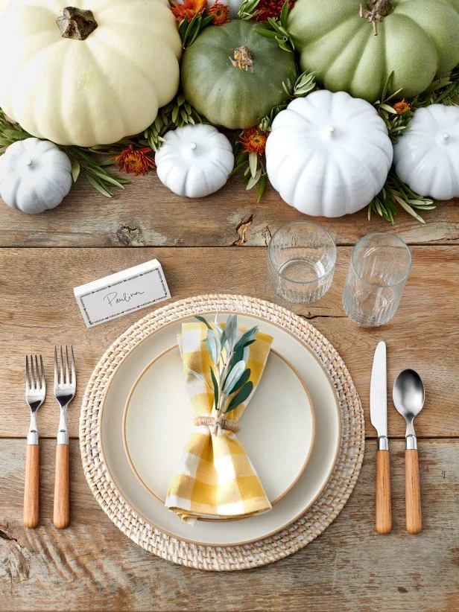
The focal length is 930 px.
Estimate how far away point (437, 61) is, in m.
1.286
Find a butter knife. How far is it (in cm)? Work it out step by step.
Pixel: (381, 439)
Edge pixels: (378, 342), (384, 533)
Size in the image = √((384 − 378)² + (533 − 342)²) = 191 px
Real size ≈ 24.0 cm
Depth = focal length × real size / size in the image = 930 × 24.0 / 191 = 116.9 cm
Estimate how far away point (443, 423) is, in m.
1.200
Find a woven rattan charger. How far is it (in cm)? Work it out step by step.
Pixel: (263, 545)
Edge pixels: (80, 440), (363, 447)
Size in the image = √((363 − 80)² + (447 − 440)²) = 283 px
Real size ≈ 35.4 cm
Depth = focal length × real size / size in the image = 930 × 35.4 / 283 = 116.3 cm
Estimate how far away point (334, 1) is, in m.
1.256
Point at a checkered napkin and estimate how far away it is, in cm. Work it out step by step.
Pixel: (214, 446)
Edge pixels: (203, 324), (216, 517)
Size in the image = √((216 − 203)² + (517 − 324)²) = 193 px
Real size ≈ 22.8 cm
Depth = focal length × real size / size in the image = 930 × 22.8 / 193 = 109.9 cm
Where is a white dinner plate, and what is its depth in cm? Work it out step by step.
Pixel: (277, 450)
Edge pixels: (100, 437), (337, 444)
Size in the image = √((337 − 100)² + (444 − 437)²) = 237 px
Real size ≈ 29.2 cm
Depth = focal length × real size / size in the image = 930 × 29.2 / 237 = 114.6 cm
